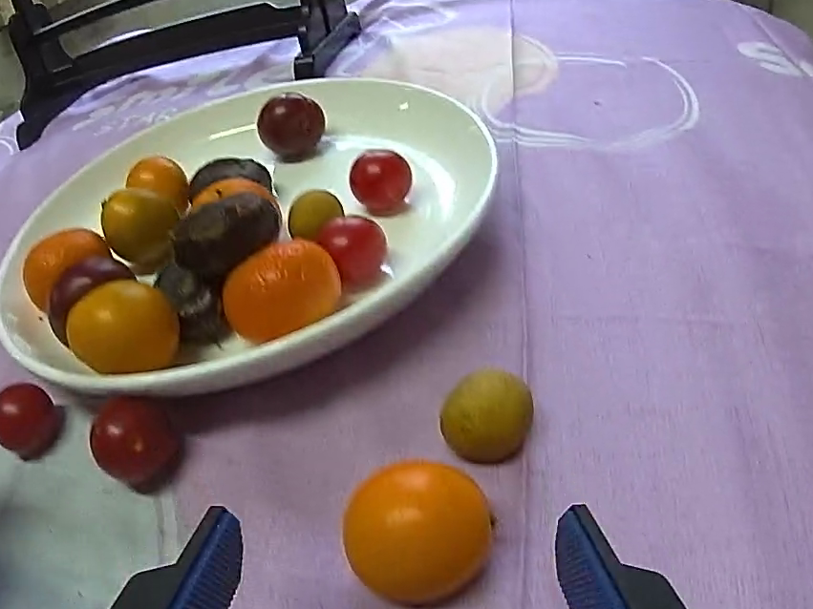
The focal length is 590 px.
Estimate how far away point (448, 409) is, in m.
0.178
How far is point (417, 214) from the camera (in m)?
0.266
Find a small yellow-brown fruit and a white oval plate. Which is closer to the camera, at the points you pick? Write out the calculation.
Small yellow-brown fruit: at (487, 414), depth: about 17.0 cm
White oval plate: at (446, 192), depth: about 27.0 cm
Depths: 17.0 < 27.0
Answer: small yellow-brown fruit
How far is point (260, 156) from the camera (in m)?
0.332
